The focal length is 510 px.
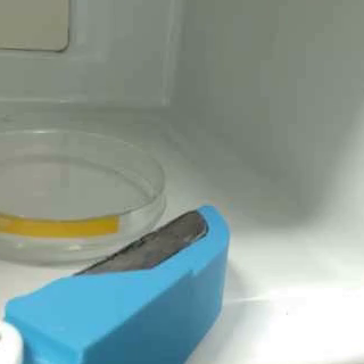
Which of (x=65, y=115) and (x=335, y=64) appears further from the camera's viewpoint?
(x=65, y=115)

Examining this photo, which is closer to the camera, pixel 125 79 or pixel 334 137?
pixel 334 137

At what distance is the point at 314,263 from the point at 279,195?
58mm

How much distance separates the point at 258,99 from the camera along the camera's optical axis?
28.1 cm

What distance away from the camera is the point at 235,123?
305mm

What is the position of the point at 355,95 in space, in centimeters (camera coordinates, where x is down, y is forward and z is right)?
(-3.5, 21.2, 7.0)

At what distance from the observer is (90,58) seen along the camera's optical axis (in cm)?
35.2

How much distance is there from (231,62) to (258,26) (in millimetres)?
34

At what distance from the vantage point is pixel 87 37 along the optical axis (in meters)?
0.346

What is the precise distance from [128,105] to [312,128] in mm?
171

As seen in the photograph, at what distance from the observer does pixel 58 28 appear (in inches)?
13.23

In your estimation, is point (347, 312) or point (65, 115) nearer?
point (347, 312)

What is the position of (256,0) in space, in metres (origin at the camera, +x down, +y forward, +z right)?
(-0.099, 0.279, 0.040)

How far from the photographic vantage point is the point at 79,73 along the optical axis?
0.355m

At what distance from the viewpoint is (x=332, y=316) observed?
0.178m

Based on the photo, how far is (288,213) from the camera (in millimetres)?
248

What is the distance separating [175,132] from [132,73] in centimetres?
6.0

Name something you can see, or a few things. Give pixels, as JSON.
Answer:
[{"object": "yellow label", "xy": [52, 226]}]
